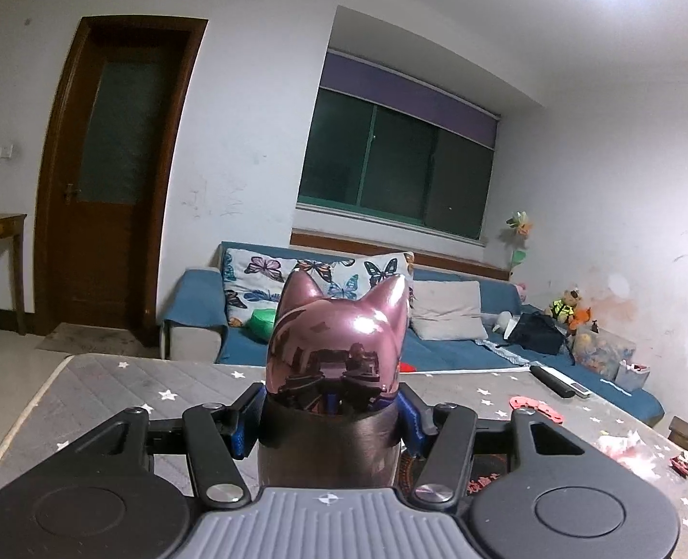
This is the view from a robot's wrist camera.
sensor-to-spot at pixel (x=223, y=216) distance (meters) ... 1.97
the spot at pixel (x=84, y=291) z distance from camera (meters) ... 1.97
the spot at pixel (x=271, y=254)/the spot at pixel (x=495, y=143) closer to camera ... spot at pixel (x=271, y=254)
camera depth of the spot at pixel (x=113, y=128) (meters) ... 1.81
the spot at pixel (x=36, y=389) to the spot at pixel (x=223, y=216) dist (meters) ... 1.40
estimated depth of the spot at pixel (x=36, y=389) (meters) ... 1.18
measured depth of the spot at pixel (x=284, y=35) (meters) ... 1.74
